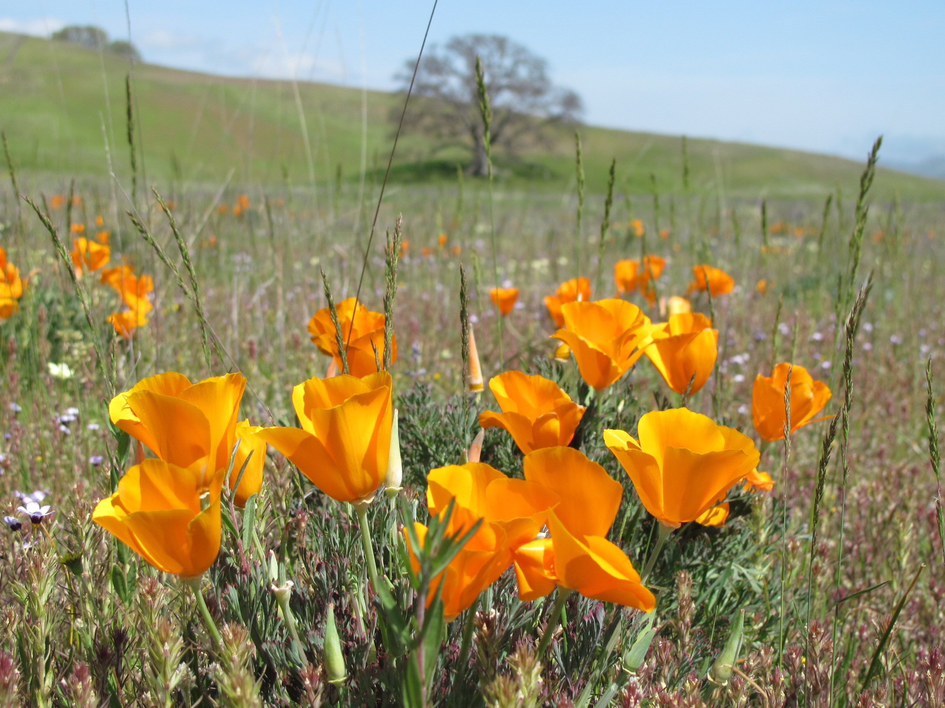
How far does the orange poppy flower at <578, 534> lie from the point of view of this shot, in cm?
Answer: 26.0 cm
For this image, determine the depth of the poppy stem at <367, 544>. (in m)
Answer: 0.269 m
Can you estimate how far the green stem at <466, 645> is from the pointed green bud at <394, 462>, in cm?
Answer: 6.8 cm
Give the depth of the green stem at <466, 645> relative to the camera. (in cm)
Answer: 26.0 cm
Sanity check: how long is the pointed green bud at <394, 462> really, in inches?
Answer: 1.2 in
